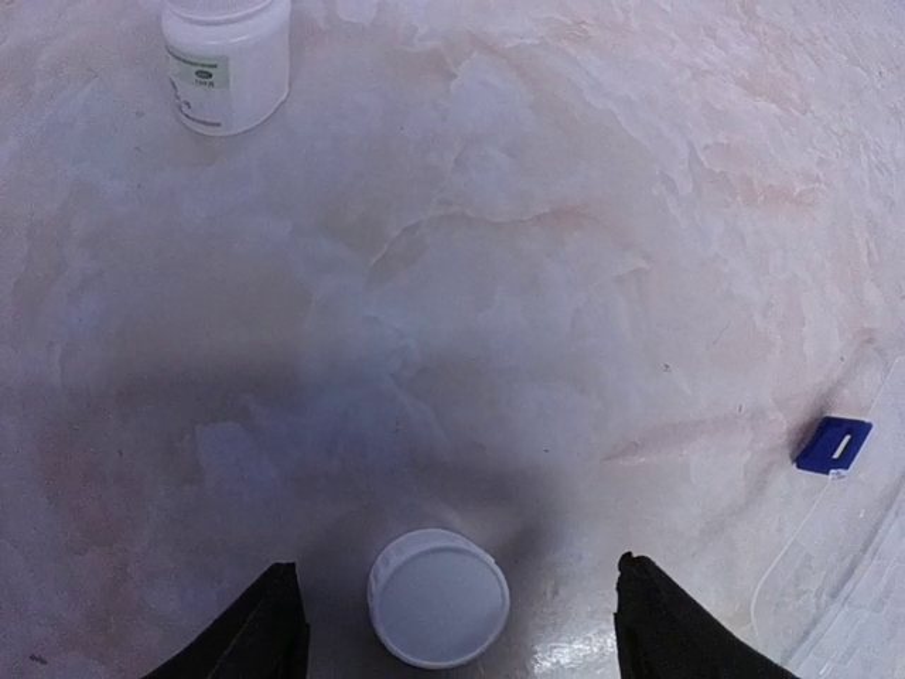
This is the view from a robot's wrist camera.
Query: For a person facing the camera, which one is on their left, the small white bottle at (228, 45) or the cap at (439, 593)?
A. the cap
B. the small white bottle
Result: A
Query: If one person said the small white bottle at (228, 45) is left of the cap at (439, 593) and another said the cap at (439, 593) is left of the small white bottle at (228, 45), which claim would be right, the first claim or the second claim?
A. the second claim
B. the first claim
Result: B
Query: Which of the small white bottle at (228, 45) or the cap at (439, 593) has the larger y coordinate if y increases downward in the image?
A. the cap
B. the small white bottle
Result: A
